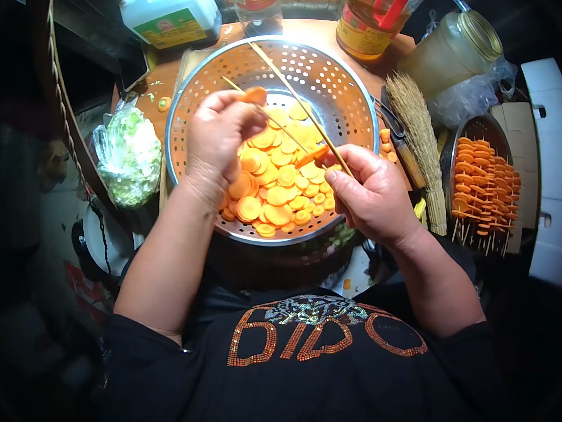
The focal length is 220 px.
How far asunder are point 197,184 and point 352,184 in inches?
6.10

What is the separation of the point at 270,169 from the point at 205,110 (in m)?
0.181

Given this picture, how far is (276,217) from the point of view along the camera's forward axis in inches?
14.18

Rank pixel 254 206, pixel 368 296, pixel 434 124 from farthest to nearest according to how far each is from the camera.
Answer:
pixel 434 124
pixel 368 296
pixel 254 206

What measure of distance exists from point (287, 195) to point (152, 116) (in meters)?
0.355

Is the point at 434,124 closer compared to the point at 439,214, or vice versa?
the point at 439,214

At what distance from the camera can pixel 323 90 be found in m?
0.349

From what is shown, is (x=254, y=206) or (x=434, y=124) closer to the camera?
(x=254, y=206)

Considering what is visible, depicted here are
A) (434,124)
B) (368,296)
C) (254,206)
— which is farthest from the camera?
(434,124)

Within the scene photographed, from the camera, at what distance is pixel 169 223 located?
0.204 m

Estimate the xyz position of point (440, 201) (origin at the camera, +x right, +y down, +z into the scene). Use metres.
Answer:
(0.340, -0.016, 0.370)

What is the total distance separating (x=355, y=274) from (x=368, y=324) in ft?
1.787

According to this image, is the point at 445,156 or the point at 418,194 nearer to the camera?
the point at 445,156

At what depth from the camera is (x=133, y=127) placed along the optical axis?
33.4cm

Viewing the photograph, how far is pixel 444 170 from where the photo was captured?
1.203 ft

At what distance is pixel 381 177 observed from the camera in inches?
7.36

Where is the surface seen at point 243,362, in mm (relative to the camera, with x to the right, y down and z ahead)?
(-35, 146, 168)

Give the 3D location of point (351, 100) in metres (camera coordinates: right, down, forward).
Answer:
(0.119, -0.184, 0.315)

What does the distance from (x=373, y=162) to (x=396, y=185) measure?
31 mm

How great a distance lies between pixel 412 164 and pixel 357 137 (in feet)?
0.454

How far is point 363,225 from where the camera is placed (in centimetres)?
19.5

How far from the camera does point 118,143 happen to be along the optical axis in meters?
0.318

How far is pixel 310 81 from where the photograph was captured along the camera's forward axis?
1.123 ft
